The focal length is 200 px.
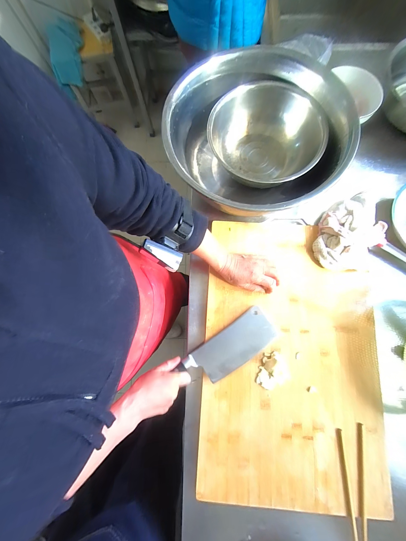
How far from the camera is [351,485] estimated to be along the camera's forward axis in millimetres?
367

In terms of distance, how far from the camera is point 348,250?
16.42 inches

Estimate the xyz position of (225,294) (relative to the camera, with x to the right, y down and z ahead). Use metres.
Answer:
(0.050, 0.053, 0.442)

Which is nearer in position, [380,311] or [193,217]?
[193,217]

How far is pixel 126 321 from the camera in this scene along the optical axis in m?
0.175

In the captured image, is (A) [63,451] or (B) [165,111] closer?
(A) [63,451]

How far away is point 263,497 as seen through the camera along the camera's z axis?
0.365 m

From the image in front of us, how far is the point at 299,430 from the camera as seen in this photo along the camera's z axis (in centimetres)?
38.6

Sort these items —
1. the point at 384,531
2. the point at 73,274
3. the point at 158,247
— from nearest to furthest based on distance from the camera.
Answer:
the point at 73,274 < the point at 158,247 < the point at 384,531

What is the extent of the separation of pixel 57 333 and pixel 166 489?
0.587 metres

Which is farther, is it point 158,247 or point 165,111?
point 165,111

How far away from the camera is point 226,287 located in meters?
0.444

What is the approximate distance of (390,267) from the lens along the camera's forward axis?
1.515 feet

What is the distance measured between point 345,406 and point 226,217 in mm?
462

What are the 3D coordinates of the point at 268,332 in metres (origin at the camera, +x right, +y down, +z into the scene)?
(0.137, 0.131, 0.416)

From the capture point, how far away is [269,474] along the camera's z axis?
14.79 inches

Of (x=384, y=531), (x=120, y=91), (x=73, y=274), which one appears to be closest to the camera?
(x=73, y=274)

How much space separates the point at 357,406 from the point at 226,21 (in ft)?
3.300

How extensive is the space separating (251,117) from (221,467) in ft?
2.587

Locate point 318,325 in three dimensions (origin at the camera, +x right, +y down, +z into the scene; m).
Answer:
(0.246, 0.117, 0.424)

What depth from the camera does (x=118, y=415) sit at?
1.050 feet

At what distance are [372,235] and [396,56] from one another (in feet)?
1.648

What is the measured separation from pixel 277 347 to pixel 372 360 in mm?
193
